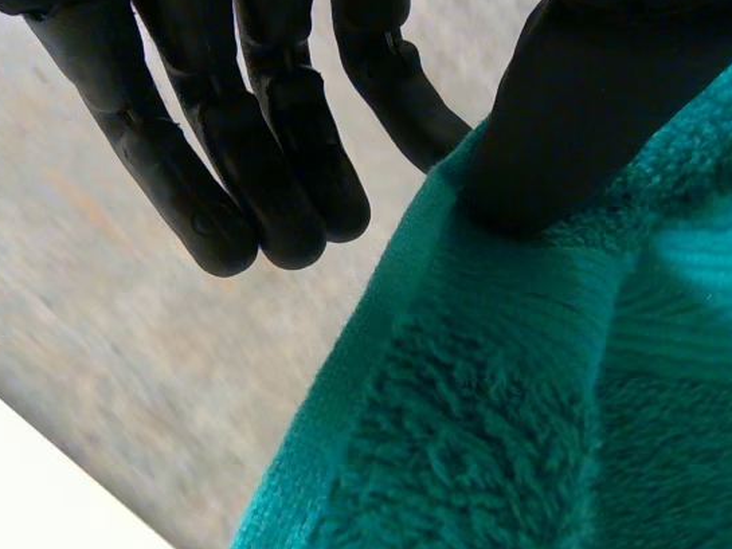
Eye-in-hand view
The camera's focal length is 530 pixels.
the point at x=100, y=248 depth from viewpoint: 552 mm
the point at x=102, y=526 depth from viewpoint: 553 mm
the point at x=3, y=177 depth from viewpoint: 512 mm
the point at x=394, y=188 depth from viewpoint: 609 mm
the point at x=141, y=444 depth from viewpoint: 589 mm
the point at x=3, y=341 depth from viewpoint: 541 mm
